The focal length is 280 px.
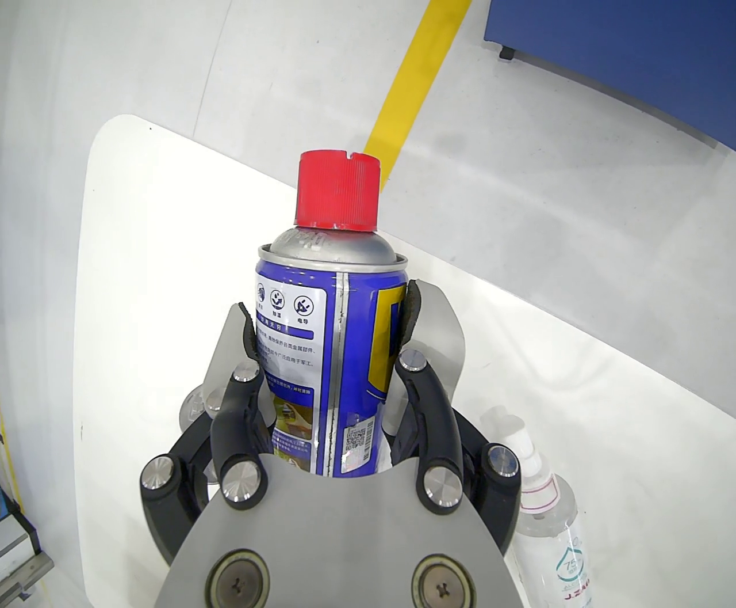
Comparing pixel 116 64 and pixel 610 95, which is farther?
pixel 116 64

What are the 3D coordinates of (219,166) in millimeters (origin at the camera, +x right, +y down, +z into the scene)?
(-80, -82, 170)

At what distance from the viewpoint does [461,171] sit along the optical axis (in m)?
0.763

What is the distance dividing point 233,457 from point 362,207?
0.280 ft

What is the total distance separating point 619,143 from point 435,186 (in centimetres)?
48.5

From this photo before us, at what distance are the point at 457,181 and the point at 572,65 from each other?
1.132 ft

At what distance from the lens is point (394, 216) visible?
0.850 m

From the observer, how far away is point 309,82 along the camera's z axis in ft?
2.662

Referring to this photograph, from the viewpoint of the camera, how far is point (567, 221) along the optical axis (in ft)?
2.340

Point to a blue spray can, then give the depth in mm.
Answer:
(327,345), 95 mm

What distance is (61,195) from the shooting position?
1238 mm

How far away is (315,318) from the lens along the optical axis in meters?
0.093

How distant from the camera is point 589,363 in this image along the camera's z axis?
5.11 inches

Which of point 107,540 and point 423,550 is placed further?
point 107,540

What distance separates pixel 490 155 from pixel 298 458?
0.877m

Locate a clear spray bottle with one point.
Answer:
(552, 519)

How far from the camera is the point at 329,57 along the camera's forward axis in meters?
0.777

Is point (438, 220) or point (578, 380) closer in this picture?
point (578, 380)

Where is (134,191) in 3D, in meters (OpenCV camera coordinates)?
(-0.153, -0.077, 0.195)
